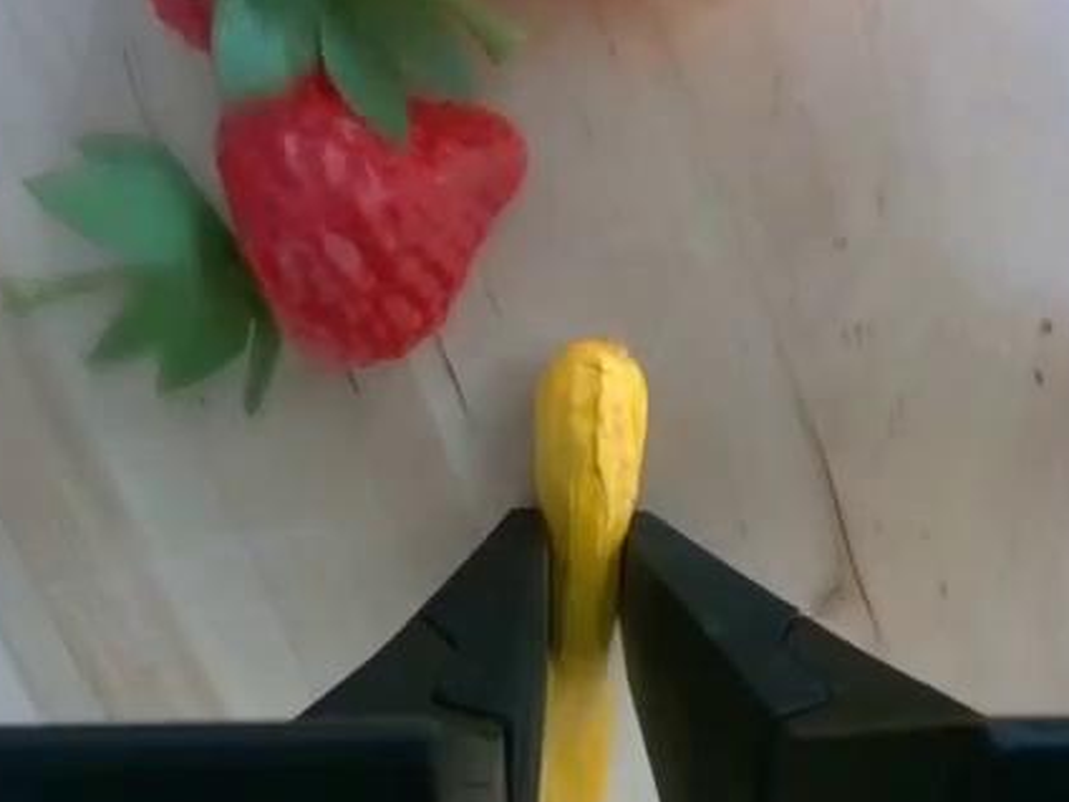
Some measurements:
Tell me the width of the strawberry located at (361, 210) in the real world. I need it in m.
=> 0.026 m
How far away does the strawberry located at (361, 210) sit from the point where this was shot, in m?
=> 0.076 m
